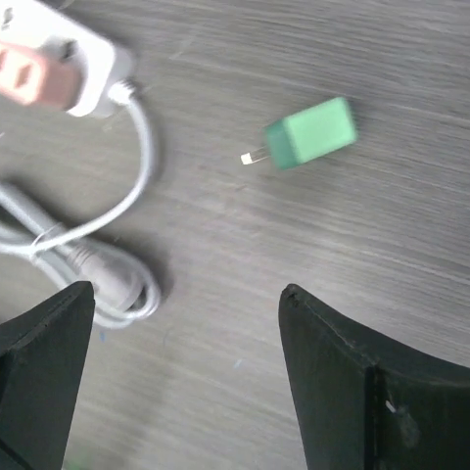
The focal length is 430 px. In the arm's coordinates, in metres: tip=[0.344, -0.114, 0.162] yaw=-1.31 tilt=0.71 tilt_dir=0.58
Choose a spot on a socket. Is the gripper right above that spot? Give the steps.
Socket: pixel (24, 23)
Going straight down, the gripper lands at: (244, 222)
Error right in the image ≈ -0.139 m
Error up in the image ≈ 0.129 m
Image right, in the arm's axes = (cos(yaw), sin(yaw)) = (cos(-1.31), sin(-1.31)) = (0.258, -0.966)
Image up, in the arm's axes = (-sin(yaw), cos(yaw)) = (0.966, 0.258)
Move = error right × image right + error up × image up = -0.139 × (0.258, -0.966) + 0.129 × (0.966, 0.258) = (0.089, 0.168) m
Target = tip + move = (0.344, -0.114) + (0.089, 0.168) = (0.433, 0.054) m
Length of the move = √(0.089² + 0.168²) = 0.190 m
Lined up (within 0.02 m)? 0.190 ≥ 0.02, so no
